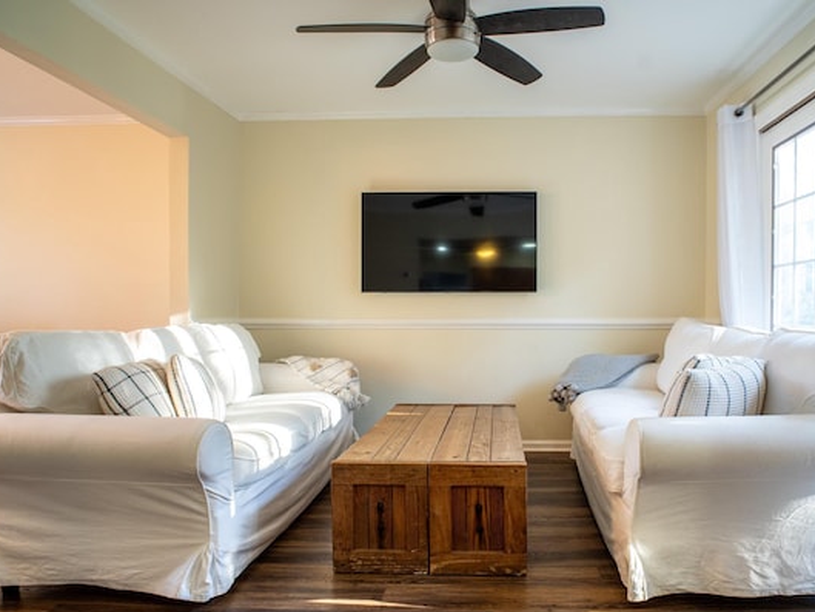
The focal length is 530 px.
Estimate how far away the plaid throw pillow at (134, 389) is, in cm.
206.6
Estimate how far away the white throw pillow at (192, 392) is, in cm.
231.2
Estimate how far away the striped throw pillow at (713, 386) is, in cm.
196.0
